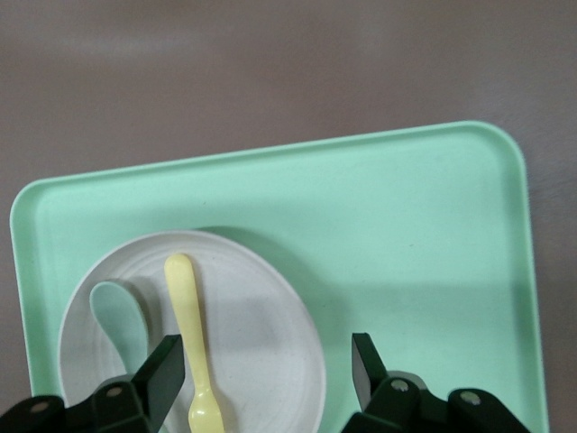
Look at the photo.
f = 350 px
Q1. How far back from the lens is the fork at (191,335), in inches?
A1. 9.9

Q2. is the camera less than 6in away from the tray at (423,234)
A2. No.

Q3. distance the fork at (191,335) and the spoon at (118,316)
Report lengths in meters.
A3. 0.054

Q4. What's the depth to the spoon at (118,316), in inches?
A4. 9.8

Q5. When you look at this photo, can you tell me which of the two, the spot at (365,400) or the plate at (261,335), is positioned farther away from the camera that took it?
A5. plate at (261,335)

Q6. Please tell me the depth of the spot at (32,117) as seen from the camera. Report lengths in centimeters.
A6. 28.5

